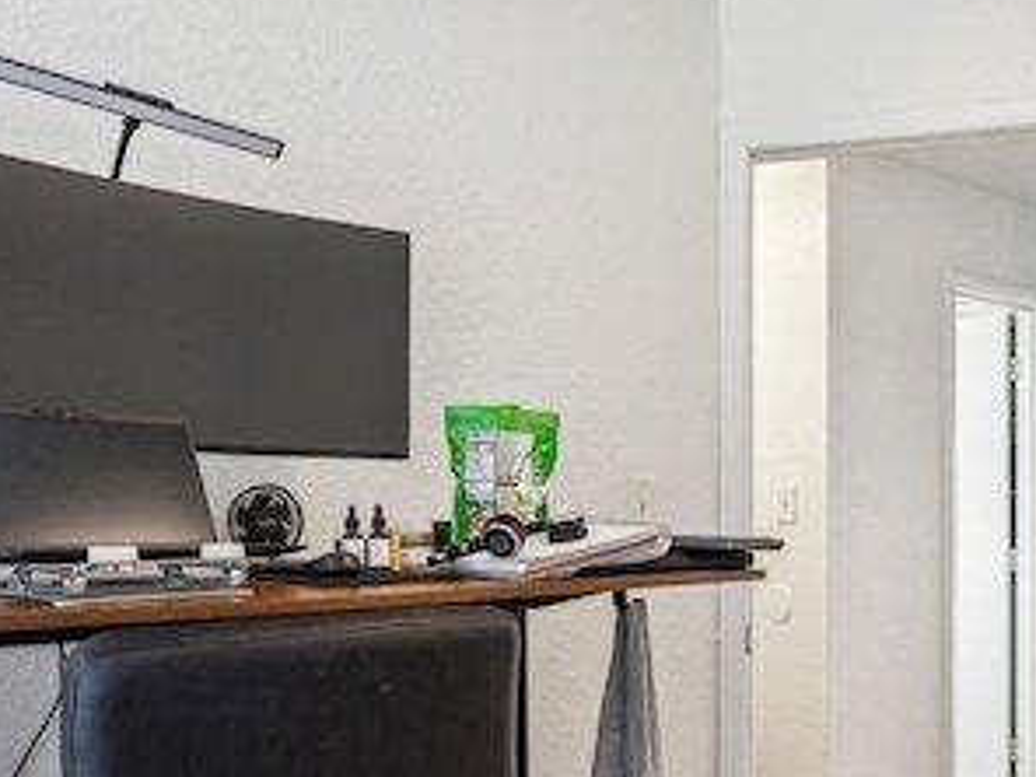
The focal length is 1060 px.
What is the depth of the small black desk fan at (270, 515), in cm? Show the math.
Endpoints: (226, 519), (304, 519)
Actual size ≈ 12.1 cm
Apparent size = 304 - 226 = 78 px
Distance = focal length · actual size / apparent size = 1060 · 12.1 / 78 = 164.4 cm
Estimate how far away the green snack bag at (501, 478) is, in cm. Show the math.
Endpoints: (461, 403), (461, 542)
Actual size ≈ 21.5 cm
Apparent size = 542 - 403 = 139 px
Distance = focal length · actual size / apparent size = 1060 · 21.5 / 139 = 164.0 cm
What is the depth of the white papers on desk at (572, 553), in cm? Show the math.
Endpoints: (446, 570), (671, 534)
Actual size ≈ 29.6 cm
Apparent size = √((671 - 446)² + (570 - 534)²) = 228 px
Distance = focal length · actual size / apparent size = 1060 · 29.6 / 228 = 137.6 cm
